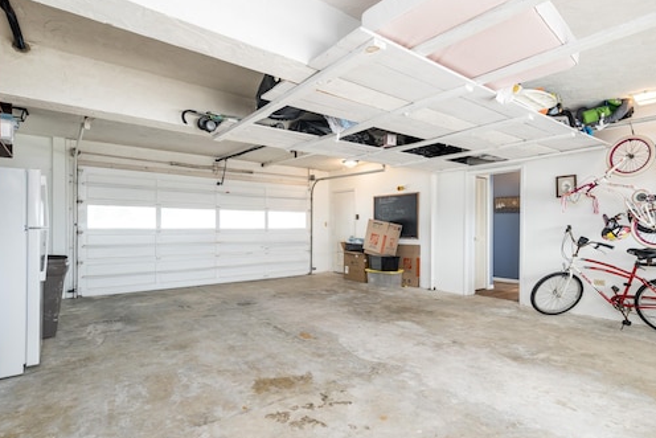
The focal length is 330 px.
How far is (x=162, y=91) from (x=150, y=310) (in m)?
2.95

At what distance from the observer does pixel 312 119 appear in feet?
12.7

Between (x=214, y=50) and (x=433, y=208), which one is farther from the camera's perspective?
(x=433, y=208)

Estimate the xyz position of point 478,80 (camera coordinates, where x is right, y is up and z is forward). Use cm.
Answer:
(109, 99, 250)

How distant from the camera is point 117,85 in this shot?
10.8 feet

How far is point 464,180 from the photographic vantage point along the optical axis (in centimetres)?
603

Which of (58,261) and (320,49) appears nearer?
(320,49)

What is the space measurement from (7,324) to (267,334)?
2.17 m

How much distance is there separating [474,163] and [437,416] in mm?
4813

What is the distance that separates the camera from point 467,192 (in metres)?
6.00

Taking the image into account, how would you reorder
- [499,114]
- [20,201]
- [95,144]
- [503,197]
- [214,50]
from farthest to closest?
1. [503,197]
2. [95,144]
3. [499,114]
4. [20,201]
5. [214,50]

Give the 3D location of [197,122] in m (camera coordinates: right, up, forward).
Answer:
(-1.42, 1.04, 3.74)

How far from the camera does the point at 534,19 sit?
1881 mm

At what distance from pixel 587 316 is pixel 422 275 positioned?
2.68 meters

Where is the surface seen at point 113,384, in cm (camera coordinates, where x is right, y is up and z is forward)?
(-161, -125, 242)

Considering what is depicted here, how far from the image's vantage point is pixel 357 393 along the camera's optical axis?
7.50 ft

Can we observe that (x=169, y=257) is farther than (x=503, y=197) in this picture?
No

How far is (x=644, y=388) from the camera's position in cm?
239

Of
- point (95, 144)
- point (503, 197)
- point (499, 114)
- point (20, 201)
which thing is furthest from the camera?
point (503, 197)

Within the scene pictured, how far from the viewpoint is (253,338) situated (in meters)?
3.49

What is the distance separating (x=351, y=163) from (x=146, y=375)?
4.63 m

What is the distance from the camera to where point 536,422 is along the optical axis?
1943 millimetres

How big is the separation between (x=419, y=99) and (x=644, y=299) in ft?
12.2
